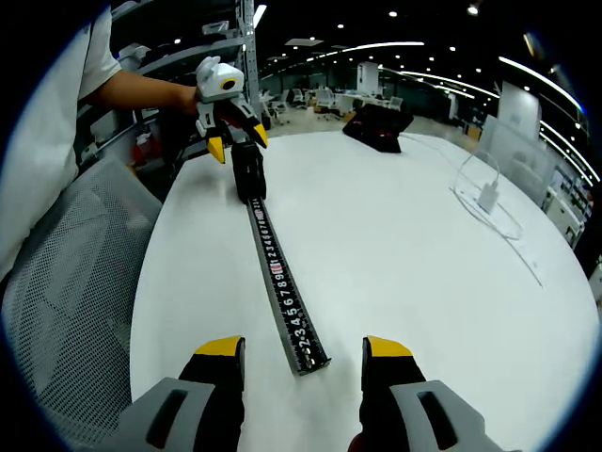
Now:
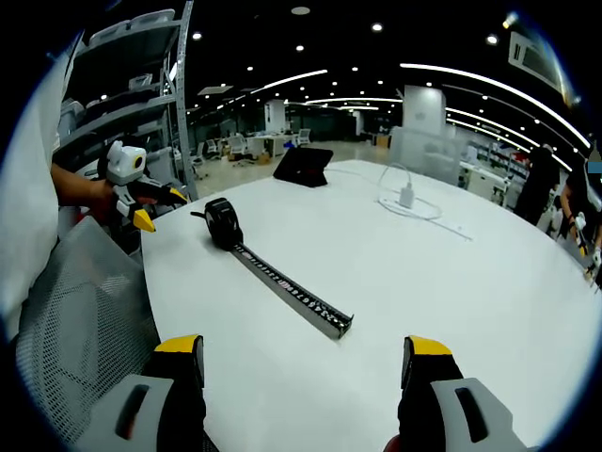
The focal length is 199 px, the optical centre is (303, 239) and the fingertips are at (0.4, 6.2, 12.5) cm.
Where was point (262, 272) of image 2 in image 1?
[262, 242]
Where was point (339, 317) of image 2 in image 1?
[315, 349]
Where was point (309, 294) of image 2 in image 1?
[298, 295]
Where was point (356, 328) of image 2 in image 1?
[331, 373]
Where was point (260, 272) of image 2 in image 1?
[259, 241]
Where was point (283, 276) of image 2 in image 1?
[282, 256]
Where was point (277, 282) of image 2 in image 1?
[270, 262]
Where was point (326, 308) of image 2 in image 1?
[307, 326]
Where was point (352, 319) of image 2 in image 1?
[328, 361]
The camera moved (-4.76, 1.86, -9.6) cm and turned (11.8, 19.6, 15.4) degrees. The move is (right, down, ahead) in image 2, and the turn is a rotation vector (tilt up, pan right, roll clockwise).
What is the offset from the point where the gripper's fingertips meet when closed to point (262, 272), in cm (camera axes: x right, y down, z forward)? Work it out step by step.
Match in image 1: (262, 242)
Lens distortion: small
With the camera's turn undone = (262, 242) rotated by (-11.8, -19.6, -15.4) degrees = (189, 310)
Disparity in x = 189 - 262 = -73 px
Pixels from centre = 189 - 303 = -114 px
Depth = (focal length * move right - pixels from centre * move ahead) / disparity = (199 * (-4.76) - (-114) * (-9.6)) / (-73) = (-947.24 - 1094.4) / (-73) = -2041.64 / (-73) = 28.0 cm
Right of the camera: about -5.9 cm
Down from the camera: about 4.7 cm
Offset = (right, down, depth) - fingertips = (-5.9, 4.7, 28.0) - (0.4, 6.2, 12.5) = (-6.3, -1.5, 15.5) cm
Between the fingers? no
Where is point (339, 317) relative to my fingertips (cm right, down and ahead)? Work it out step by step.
Match in image 1: (315, 349)
Lens distortion: significant, but it mostly cancels in the depth
With the camera's turn undone = (315, 349) rotated by (-11.8, -19.6, -15.4) degrees = (283, 413)
Disparity in y = 413 - 317 = 96 px
Pixels from centre = 413 - 239 = 174 px
Depth = (focal length * move down - pixels from centre * move ahead) / disparity = (199 * 1.86 - 174 * (-9.6)) / 96 = (370.14 - (-1670.4)) / 96 = 2040.54 / 96 = 21.3 cm
Right of the camera: about 4.1 cm
Down from the camera: about 8.8 cm
Offset = (right, down, depth) - fingertips = (4.1, 8.8, 21.3) - (0.4, 6.2, 12.5) = (3.7, 2.6, 8.8) cm
Between the fingers? no
